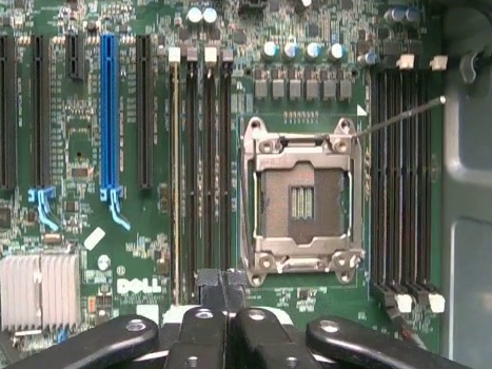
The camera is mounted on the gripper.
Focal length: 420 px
Q: In this picture, how far from the camera is the motherboard @ (178,111)? In centimetres, please. Number only.
A: 25.0
Q: How wide is the heatsink @ (38,284), for grasping purposes? In centimetres, please. Number only.
A: 4.5
Q: camera to the processor socket @ (299,216) distance pls
In centimetres, please. Number only.
A: 25.3
Q: What's the range from the camera to the heatsink @ (38,284)? In centimetres, please. Number only.
A: 24.2
